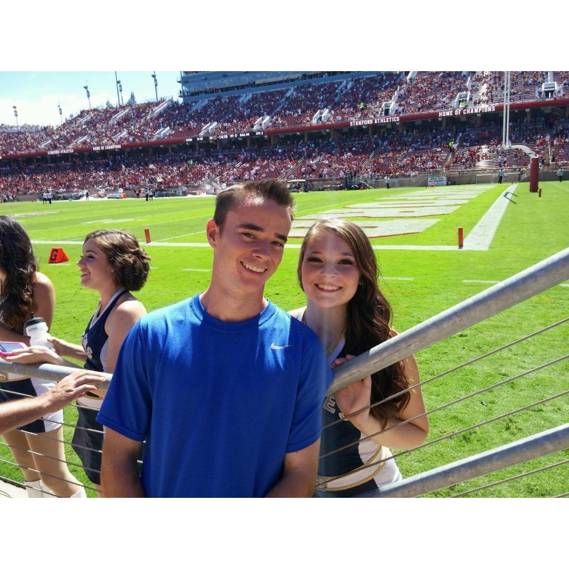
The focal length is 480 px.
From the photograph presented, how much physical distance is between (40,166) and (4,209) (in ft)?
21.0

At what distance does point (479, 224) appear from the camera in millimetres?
14117

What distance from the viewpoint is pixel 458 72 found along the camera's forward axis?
42.9 m

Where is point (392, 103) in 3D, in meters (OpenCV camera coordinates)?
(9.59, -16.13, 43.12)

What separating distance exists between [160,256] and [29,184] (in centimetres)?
3411

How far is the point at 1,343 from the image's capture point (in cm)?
190

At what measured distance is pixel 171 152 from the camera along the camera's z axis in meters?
34.0

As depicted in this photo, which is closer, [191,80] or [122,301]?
[122,301]

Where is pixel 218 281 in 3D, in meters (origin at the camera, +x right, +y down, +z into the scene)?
(-0.18, -0.01, 1.31)

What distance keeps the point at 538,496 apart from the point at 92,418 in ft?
8.01

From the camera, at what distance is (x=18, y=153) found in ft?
118

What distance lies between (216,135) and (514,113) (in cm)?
2674

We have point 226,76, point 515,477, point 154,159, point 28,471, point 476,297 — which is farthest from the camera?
point 154,159

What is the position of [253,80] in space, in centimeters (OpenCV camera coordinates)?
(-194, -1284, 3039)

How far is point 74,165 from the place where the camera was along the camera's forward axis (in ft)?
131

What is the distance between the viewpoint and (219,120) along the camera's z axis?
29.8 metres

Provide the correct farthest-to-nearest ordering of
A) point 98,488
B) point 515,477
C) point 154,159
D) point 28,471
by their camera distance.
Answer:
point 154,159 → point 28,471 → point 98,488 → point 515,477

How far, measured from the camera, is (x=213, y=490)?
1265 mm

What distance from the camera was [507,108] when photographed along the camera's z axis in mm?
31484

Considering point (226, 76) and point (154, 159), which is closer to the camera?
point (226, 76)

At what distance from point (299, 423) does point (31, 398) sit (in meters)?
1.02

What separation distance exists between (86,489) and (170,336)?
8.11 ft

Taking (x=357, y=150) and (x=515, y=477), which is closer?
(x=515, y=477)
